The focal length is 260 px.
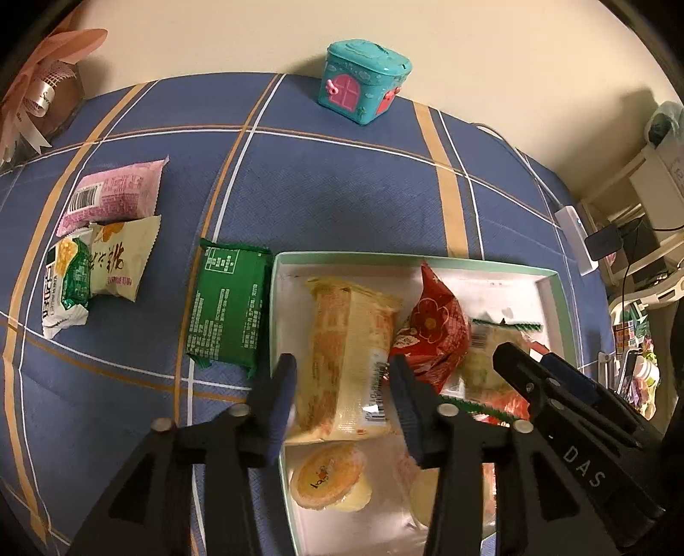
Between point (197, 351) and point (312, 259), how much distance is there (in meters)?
0.086

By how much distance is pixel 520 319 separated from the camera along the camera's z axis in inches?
8.63

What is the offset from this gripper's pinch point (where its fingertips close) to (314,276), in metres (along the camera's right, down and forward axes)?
(-0.017, -0.046, 0.038)

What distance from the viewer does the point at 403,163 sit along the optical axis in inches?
9.52

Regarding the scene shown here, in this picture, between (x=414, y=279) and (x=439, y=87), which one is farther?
(x=439, y=87)

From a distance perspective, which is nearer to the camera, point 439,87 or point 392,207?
point 392,207

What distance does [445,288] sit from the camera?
14.9 centimetres

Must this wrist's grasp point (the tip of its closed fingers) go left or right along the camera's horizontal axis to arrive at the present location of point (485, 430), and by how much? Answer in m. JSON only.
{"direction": "right", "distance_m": 0.046}

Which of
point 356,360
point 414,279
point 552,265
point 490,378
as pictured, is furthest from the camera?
point 552,265

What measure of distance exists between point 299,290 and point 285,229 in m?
0.052

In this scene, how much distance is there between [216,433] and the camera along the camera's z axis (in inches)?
2.50

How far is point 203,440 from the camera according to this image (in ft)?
0.206

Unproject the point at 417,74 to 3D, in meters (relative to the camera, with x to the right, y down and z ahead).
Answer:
(0.109, -0.313, 0.267)

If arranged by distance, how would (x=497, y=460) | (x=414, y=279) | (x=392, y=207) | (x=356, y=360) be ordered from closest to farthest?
(x=497, y=460)
(x=356, y=360)
(x=414, y=279)
(x=392, y=207)

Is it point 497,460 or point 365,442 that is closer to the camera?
point 497,460

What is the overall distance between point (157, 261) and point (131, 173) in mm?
77

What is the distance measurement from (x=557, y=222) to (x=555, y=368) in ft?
1.061

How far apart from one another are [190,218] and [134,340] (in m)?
0.099

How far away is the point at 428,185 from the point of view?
0.788 ft

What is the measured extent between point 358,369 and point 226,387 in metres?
0.086

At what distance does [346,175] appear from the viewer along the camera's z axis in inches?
8.57

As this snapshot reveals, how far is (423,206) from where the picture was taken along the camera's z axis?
22.9 centimetres

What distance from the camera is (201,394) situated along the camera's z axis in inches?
5.55

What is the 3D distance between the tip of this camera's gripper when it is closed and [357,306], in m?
0.030

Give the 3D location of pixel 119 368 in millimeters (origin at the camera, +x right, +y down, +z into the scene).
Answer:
(-153, 51, 128)

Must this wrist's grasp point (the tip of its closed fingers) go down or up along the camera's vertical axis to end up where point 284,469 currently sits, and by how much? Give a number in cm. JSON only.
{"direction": "down", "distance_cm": 6.3}

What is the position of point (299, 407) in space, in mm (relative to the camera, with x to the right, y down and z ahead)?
(-22, 59, 128)
